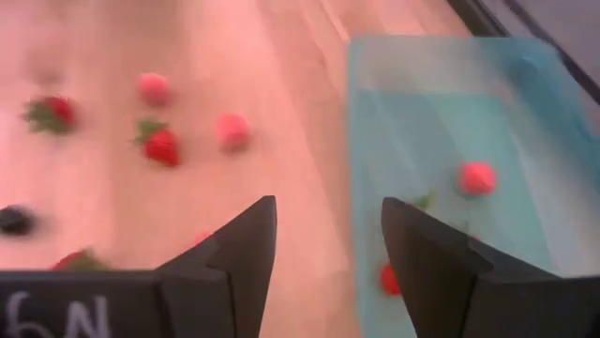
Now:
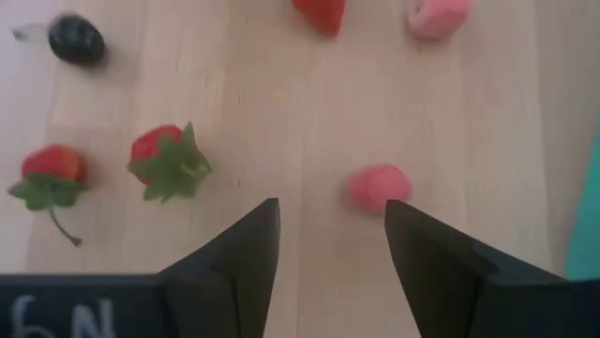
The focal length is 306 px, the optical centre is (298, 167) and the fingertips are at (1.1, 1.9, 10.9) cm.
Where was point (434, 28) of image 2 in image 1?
[233, 144]
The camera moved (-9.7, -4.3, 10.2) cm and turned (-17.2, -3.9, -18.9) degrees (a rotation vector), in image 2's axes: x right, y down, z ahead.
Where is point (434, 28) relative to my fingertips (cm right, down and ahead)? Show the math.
Match in image 1: (233, 144)
Lens distortion: small
Corrected for the turn = (233, 144) rotated by (17.2, 3.9, 18.9) degrees = (277, 31)
Parallax in x = 277 − 434 = -157 px
Pixels from centre = 277 − 298 = -21 px
Depth = (focal length × move right − pixels from centre × move ahead) ÷ parallax = (306 × (-9.7) − (-21) × 10.2) ÷ (-157) = (-2968.2 − (-214.2)) ÷ (-157) = -2754 ÷ (-157) = 17.5 cm
Right of the camera = (x − centre x) × depth ÷ focal length = (434 − 298) × 17.5 ÷ 306 = 7.8 cm
Down from the camera = (y − centre y) × depth ÷ focal length = (28 − 167) × 17.5 ÷ 306 = -7.9 cm
From the fingertips = (right, down, depth) − fingertips = (7.8, -7.9, 17.5) − (1.1, 1.9, 10.9) = (6.7, -9.8, 6.6) cm
Would the fingertips close on that exact spot? no
